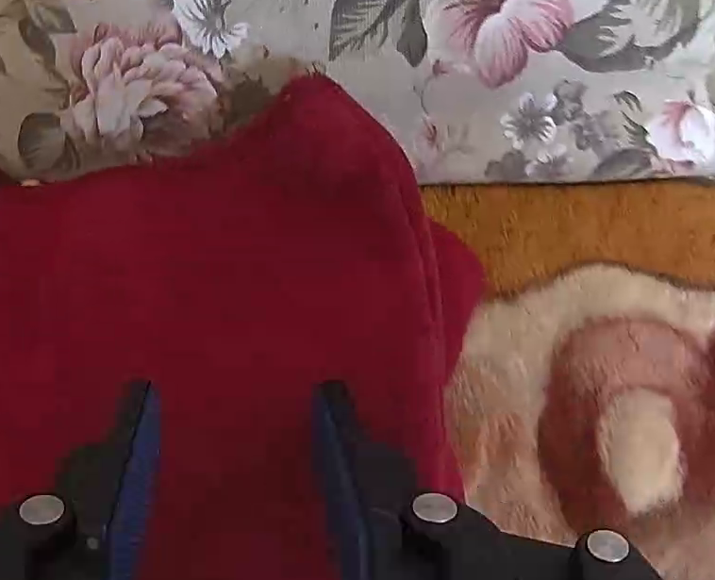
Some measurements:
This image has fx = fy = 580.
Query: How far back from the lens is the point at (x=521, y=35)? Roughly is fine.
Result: 20 cm
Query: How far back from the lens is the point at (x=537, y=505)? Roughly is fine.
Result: 17 cm
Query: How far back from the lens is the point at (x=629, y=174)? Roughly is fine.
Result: 24 cm
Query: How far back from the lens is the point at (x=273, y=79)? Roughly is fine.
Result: 22 cm
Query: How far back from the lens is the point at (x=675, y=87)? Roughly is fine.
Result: 20 cm
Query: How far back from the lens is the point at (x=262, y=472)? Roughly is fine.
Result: 14 cm
